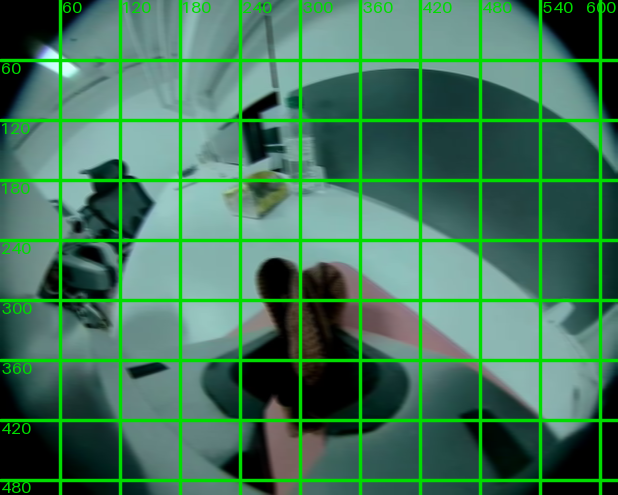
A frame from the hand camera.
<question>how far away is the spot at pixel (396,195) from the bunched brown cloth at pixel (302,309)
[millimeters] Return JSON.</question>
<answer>{"answer_mm": 277}</answer>
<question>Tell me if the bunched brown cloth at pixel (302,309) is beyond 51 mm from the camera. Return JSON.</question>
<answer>{"answer": true}</answer>
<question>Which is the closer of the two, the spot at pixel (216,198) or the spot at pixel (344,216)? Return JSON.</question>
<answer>{"answer": "spot at pixel (344,216)"}</answer>
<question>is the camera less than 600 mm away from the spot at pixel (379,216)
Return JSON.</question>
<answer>{"answer": true}</answer>
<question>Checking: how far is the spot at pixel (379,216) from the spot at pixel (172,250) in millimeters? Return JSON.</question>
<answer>{"answer_mm": 445}</answer>
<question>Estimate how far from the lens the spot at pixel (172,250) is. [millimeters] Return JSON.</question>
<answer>{"answer_mm": 255}</answer>
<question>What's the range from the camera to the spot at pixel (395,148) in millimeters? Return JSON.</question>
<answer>{"answer_mm": 193}</answer>
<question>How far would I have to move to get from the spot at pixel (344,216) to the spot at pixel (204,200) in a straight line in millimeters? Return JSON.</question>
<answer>{"answer_mm": 481}</answer>
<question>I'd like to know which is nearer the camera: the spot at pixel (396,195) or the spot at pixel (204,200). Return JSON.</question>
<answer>{"answer": "spot at pixel (396,195)"}</answer>
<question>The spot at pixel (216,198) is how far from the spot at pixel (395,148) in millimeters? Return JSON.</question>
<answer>{"answer_mm": 510}</answer>
